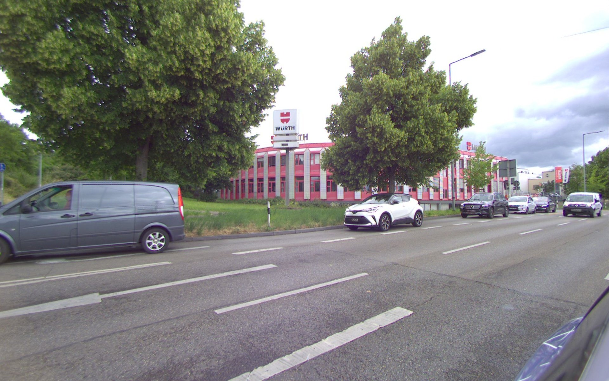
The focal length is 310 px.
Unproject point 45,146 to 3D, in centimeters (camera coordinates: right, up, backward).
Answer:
(-871, 133, -1077)

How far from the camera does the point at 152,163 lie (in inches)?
496

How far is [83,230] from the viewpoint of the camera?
24.1ft

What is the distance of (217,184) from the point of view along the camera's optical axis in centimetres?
4653

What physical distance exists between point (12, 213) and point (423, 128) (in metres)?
16.6

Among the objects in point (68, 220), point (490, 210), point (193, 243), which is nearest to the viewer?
point (68, 220)

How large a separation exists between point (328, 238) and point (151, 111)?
6851 mm

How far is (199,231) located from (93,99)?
4.99 metres

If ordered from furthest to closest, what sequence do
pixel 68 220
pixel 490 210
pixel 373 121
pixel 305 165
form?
pixel 305 165 > pixel 490 210 > pixel 373 121 > pixel 68 220

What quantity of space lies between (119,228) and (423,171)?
17.7m

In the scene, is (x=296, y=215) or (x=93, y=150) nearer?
(x=93, y=150)

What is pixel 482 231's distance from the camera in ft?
38.8

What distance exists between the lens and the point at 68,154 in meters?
11.9

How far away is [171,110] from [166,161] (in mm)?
5923

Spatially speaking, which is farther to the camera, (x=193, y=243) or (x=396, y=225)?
(x=396, y=225)

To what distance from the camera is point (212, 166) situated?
1329 cm

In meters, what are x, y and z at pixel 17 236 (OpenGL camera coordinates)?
(-6.12, -1.02, -6.81)

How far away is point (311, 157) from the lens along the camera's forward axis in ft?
132

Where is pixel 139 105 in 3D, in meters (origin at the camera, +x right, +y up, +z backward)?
(-4.85, 2.35, -9.45)

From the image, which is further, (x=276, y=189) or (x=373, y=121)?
(x=276, y=189)

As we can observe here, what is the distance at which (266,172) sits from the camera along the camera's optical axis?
4334 centimetres

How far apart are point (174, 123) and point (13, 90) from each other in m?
5.81

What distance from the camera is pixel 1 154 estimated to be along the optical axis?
25.5 metres
